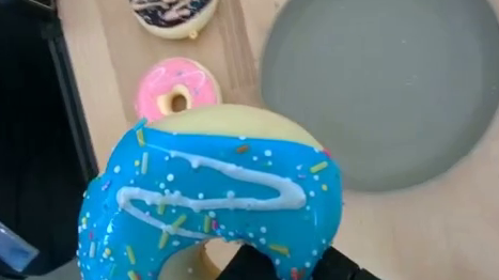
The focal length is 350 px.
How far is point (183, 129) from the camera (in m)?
0.080
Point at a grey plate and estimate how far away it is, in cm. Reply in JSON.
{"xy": [381, 66], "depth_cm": 30.4}
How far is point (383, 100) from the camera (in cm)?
30.7
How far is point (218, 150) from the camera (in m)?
0.078
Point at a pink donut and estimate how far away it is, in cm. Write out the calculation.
Location: (177, 77)
Edge pixels: (137, 96), (213, 76)
Size in pixels = sqrt((213 - 137)**2 + (96 - 76)**2) = 79 px
Real size ~ 7.3 cm
Distance from the camera = focal length * real size / size in pixels = 350 * 7.3 / 79 = 32.3 cm
